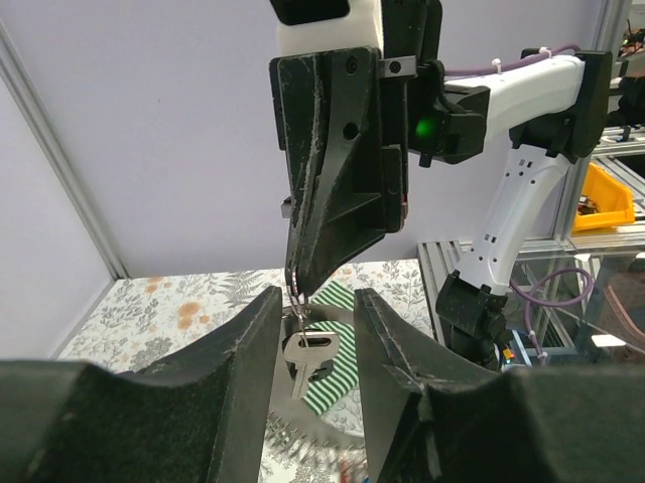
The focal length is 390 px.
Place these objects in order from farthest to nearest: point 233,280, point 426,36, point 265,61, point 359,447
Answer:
point 233,280 > point 265,61 > point 359,447 > point 426,36

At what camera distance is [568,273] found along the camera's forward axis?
73.2 cm

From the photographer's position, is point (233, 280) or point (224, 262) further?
point (224, 262)

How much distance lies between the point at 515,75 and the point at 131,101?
678 mm

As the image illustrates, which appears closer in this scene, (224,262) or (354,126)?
(354,126)

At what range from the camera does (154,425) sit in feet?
0.160

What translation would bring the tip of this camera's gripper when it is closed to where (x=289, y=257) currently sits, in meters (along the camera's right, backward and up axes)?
(-0.012, -0.023, 0.014)

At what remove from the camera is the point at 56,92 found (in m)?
0.745

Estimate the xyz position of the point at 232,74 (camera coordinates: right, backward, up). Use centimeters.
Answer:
(-16.8, -70.9, 31.3)

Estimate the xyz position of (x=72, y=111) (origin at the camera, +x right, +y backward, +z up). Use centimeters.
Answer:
(-49.8, -76.3, 26.7)

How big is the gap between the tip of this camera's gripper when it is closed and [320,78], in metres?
0.113

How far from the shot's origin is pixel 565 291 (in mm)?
707

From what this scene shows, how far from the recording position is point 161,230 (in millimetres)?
910

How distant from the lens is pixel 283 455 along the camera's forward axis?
0.526 meters

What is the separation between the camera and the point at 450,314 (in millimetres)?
544

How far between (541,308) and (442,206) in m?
0.281

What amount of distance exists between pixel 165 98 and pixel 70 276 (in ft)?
1.426

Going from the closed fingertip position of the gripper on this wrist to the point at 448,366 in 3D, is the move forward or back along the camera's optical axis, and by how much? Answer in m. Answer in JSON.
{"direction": "back", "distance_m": 0.075}

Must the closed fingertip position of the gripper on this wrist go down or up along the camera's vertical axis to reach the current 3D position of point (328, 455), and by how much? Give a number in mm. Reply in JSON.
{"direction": "down", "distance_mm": 259}

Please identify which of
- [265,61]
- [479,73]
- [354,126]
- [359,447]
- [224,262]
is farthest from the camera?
[224,262]

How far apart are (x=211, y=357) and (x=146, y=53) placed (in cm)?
77.9

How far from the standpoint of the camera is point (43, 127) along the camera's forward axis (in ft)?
2.523

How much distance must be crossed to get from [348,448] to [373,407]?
47.8 centimetres

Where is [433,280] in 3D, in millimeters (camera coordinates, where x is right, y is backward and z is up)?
(217, -780, -67)

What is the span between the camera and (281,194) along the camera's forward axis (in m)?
0.838

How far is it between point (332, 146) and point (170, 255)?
0.852 meters

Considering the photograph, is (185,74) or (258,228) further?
(258,228)
